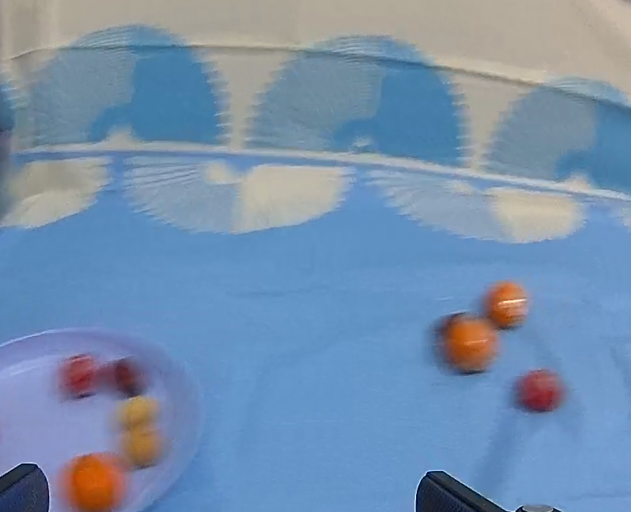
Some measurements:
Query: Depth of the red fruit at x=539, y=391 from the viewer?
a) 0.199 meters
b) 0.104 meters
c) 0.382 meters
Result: c
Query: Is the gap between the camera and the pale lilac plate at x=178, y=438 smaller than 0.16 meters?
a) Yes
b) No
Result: b
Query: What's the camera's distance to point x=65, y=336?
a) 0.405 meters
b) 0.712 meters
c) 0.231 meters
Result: a
